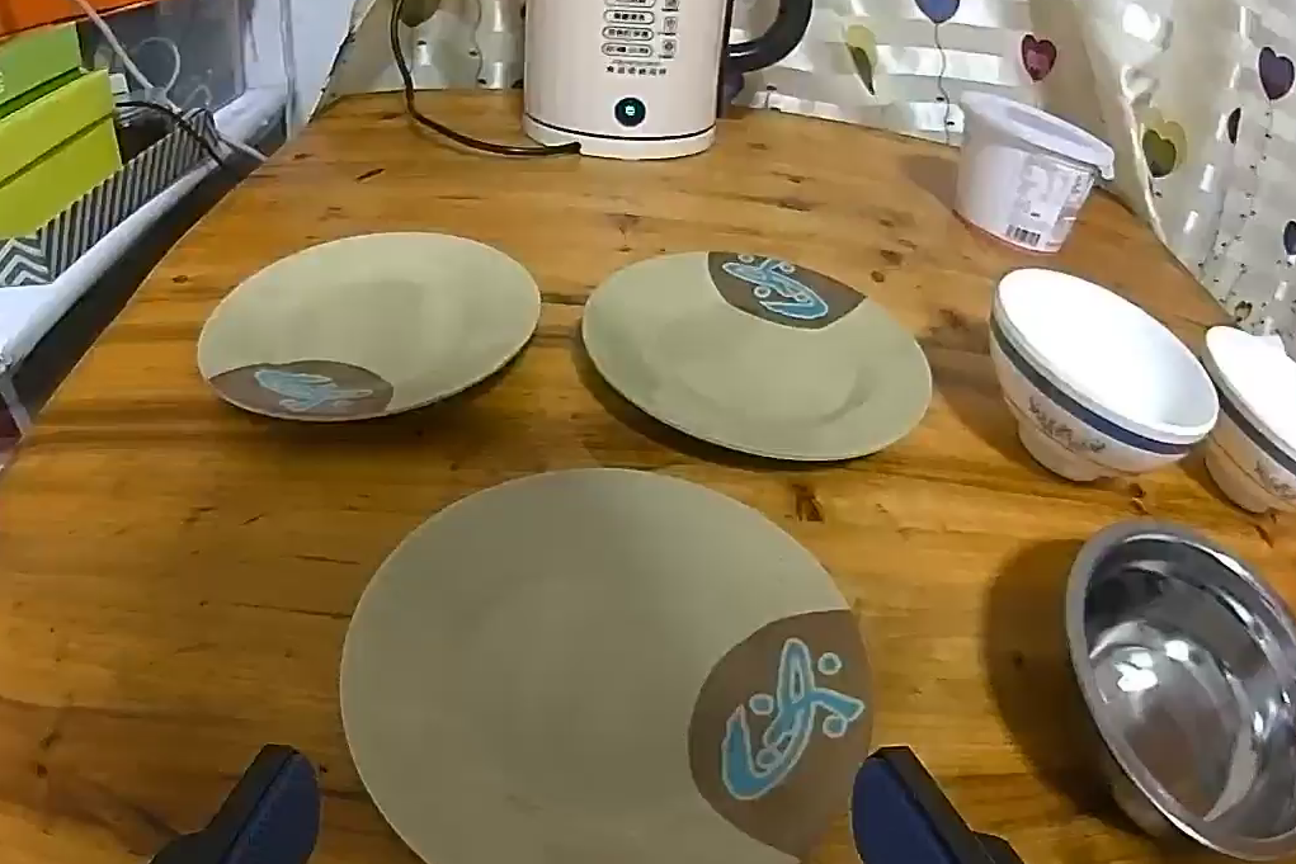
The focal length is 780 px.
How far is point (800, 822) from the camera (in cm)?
18.5
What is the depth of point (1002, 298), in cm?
27.4
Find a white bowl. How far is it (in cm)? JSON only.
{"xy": [1066, 324], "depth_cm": 29.4}
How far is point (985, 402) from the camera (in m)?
0.326
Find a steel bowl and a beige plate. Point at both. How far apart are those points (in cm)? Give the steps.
Steel bowl: at (1207, 690), depth ≈ 21.7 cm
Beige plate: at (608, 690), depth ≈ 22.0 cm
Gap across the image ≈ 22.7 cm
Depth gap = 22.0 - 21.7 = 0.3 cm
Distance = √(gap across the image² + depth gap²) = √(22.7² + 0.3²) = 22.7 cm
